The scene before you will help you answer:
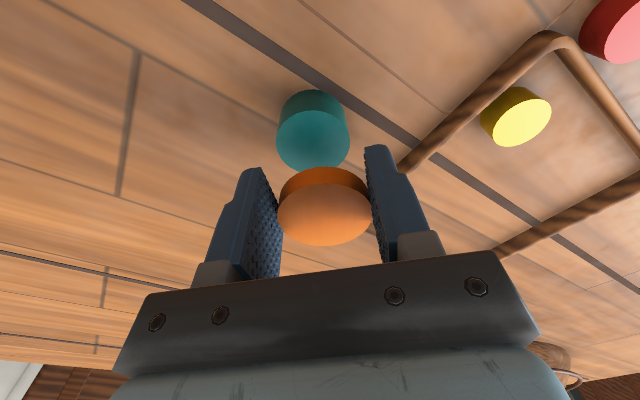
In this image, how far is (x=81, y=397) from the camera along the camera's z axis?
906 mm

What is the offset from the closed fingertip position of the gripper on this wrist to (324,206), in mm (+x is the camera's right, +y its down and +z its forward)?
(2, 10, -7)

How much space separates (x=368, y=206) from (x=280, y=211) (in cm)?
4.3

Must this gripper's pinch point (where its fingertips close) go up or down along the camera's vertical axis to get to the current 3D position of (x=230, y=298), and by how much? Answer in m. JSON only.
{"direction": "down", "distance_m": 0.033}

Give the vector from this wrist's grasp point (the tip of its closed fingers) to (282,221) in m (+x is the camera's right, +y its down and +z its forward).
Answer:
(-0.019, 0.018, 0.001)

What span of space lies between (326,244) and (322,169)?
0.156ft

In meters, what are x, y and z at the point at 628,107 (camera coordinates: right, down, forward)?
(0.205, -0.062, 0.172)

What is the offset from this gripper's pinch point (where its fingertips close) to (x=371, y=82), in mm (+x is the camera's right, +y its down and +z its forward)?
(31, -64, 25)

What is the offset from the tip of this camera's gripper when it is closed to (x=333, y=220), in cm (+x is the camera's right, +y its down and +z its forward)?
(0.7, 1.7, 0.1)

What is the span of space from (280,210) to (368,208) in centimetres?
4.3

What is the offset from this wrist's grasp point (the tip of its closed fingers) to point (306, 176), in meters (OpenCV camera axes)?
(-0.006, -0.004, -0.011)

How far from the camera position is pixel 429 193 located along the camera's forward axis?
0.224 metres

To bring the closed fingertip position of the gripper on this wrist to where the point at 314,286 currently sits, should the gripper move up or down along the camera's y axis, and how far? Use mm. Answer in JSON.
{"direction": "down", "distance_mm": 29}

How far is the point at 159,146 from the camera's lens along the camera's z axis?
184 millimetres

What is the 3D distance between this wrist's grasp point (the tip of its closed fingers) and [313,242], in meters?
0.034

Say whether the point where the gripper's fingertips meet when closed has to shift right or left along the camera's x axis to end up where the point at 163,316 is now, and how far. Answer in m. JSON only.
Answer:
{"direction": "left", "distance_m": 0.041}

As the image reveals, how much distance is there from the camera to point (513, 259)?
305 mm

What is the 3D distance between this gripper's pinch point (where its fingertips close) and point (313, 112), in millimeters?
41

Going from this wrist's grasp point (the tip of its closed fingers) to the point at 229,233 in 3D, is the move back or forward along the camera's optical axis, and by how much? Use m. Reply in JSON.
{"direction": "back", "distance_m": 0.038}

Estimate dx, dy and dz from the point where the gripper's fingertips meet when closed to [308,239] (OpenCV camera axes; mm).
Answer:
(-6, 29, 12)
